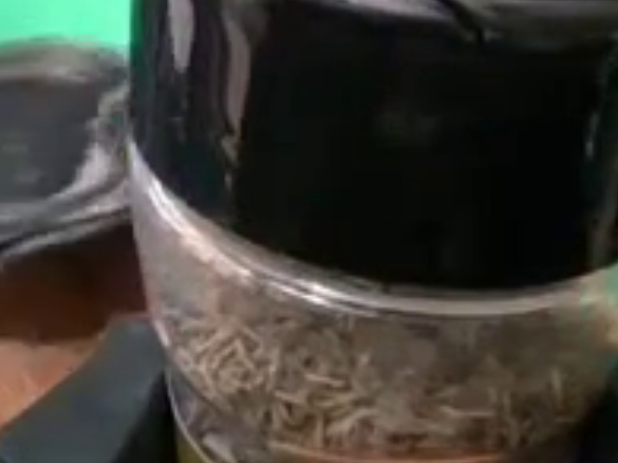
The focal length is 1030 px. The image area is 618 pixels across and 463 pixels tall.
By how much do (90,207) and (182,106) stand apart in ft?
0.217

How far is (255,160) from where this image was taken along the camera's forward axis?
6.7 cm

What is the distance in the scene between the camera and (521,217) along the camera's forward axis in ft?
0.218

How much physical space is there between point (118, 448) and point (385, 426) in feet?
0.063

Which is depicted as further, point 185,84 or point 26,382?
point 26,382

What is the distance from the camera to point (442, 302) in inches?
2.73

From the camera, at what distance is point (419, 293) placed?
69mm

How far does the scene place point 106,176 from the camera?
0.136m

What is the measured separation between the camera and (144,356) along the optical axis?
0.302 ft

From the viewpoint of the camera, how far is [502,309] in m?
0.070

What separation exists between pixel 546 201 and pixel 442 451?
22 millimetres

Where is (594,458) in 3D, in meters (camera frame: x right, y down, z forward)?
(0.024, 0.019, 0.088)

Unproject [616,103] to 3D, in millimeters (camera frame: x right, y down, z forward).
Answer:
(19, -8, 64)

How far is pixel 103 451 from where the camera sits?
0.240 feet

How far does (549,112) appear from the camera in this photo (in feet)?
0.206

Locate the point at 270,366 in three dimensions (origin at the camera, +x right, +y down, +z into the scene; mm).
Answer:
(-3, 10, 75)
